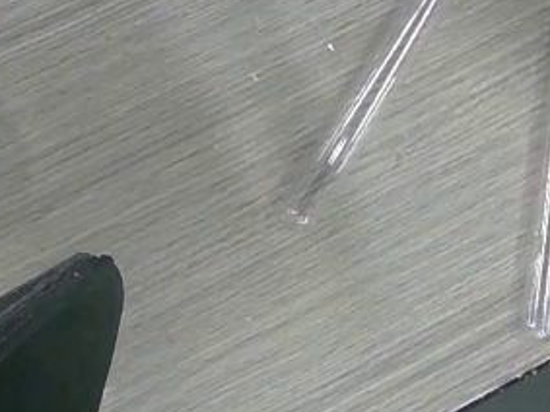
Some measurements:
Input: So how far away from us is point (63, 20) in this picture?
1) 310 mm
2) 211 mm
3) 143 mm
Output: 1
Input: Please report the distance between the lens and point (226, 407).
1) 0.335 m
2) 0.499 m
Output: 1
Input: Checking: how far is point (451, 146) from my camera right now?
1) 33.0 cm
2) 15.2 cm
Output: 1
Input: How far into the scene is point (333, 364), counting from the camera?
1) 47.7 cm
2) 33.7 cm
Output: 2
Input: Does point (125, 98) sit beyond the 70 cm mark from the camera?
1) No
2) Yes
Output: 1
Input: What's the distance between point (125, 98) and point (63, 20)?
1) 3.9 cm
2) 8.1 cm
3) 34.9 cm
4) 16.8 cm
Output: 1
